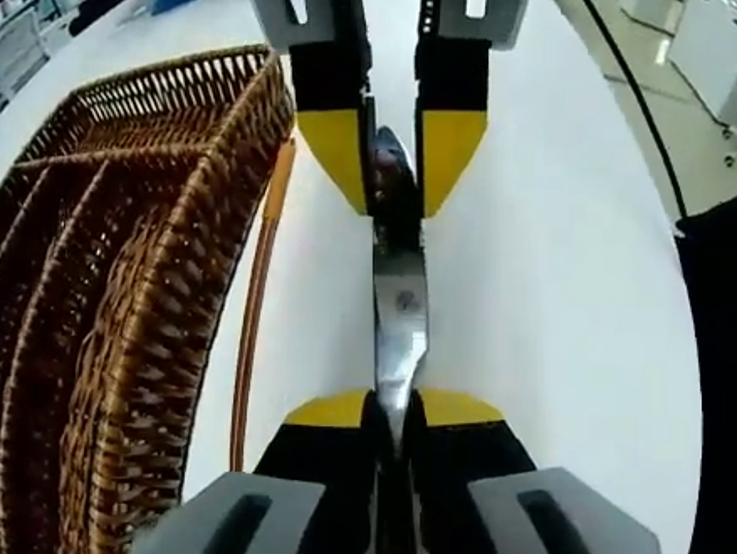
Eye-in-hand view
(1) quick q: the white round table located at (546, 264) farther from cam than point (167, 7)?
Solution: Nope.
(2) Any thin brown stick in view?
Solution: Yep.
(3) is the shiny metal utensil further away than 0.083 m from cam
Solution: Yep.
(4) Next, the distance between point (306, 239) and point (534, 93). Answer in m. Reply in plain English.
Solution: Roughly 0.197 m in a straight line.
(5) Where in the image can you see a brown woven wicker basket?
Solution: (86, 314)
